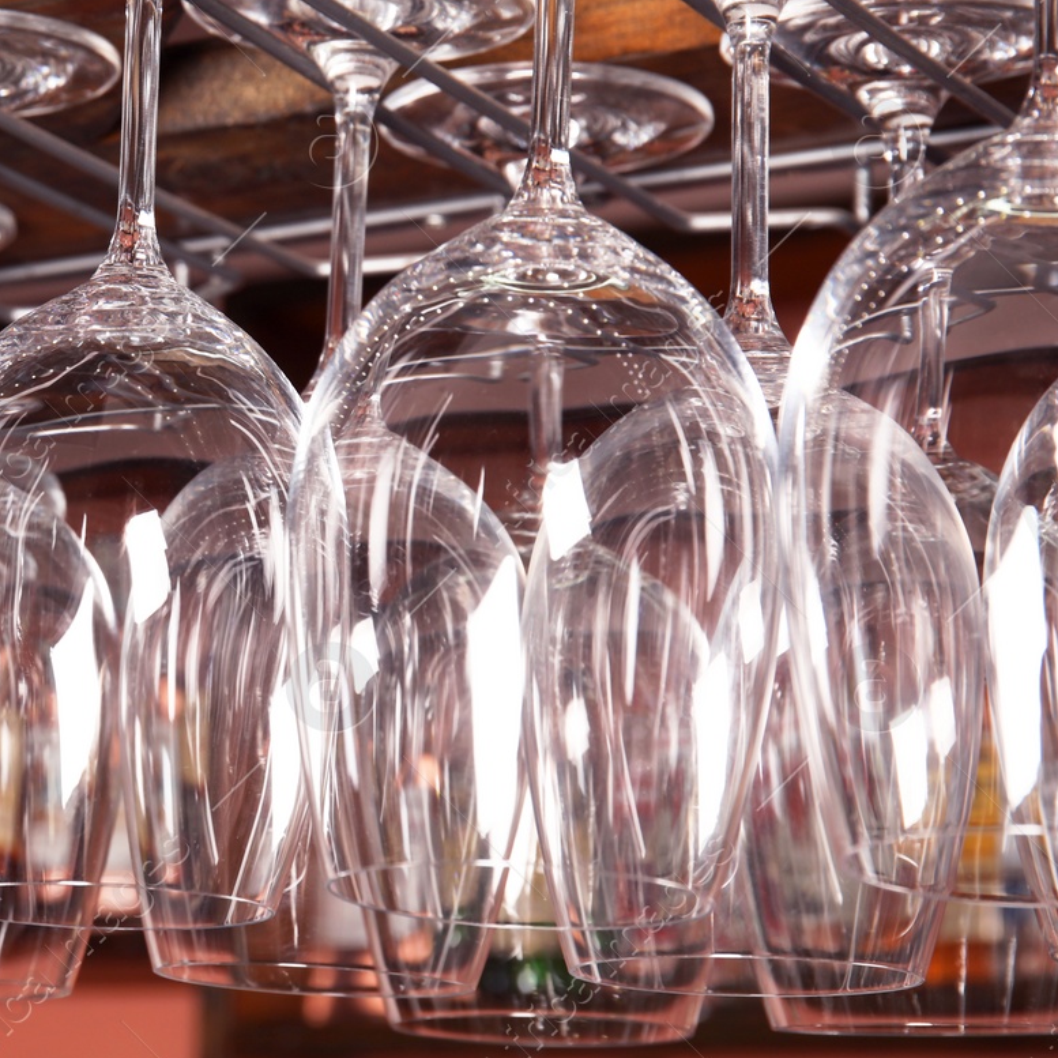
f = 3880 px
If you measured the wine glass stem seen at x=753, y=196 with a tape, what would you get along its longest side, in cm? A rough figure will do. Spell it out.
Eight centimetres.
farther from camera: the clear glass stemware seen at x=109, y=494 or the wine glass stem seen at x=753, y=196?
The wine glass stem.
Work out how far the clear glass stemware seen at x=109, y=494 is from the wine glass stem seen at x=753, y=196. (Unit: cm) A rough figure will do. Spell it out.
Eighteen centimetres.
